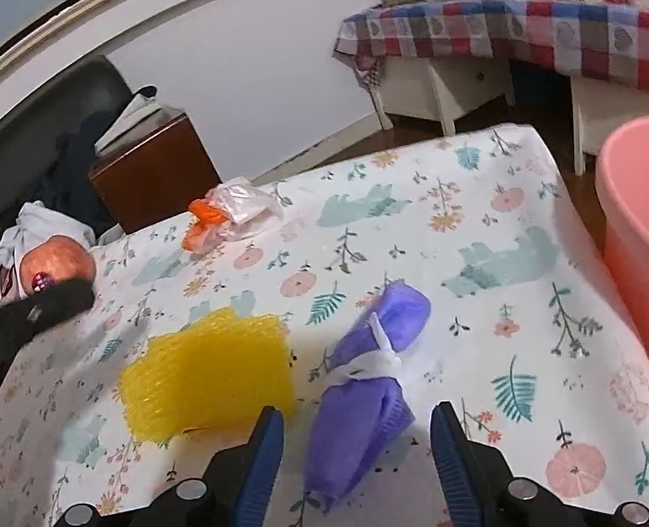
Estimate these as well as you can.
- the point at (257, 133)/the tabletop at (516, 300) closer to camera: The tabletop at (516, 300).
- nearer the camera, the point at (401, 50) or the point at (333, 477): The point at (333, 477).
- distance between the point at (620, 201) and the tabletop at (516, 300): 70mm.
